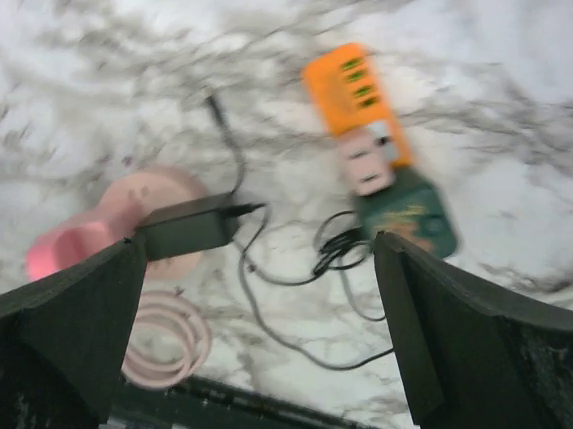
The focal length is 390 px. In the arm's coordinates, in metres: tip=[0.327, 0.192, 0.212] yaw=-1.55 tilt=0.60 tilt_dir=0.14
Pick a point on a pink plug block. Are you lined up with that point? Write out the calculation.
Pink plug block: at (99, 228)
Going straight down, the gripper lands at: (293, 152)
Offset right in the picture ≈ -0.129 m
Offset up in the picture ≈ -0.035 m
Picture right, in the arm's axes = (cos(yaw), sin(yaw)) = (cos(-1.55), sin(-1.55)) = (0.021, -1.000)
Picture up, in the arm's axes = (-sin(yaw), cos(yaw)) = (1.000, 0.021)
Move = offset right × picture right + offset up × picture up = -0.129 × (0.021, -1.000) + (-0.035) × (1.000, 0.021) = (-0.038, 0.128) m
Goal = tip + move = (0.327, 0.192) + (-0.038, 0.128) = (0.289, 0.320) m
Length of the move = √((-0.038)² + 0.128²) = 0.134 m
Lined up (within 0.02 m)? 0.134 ≥ 0.02, so no
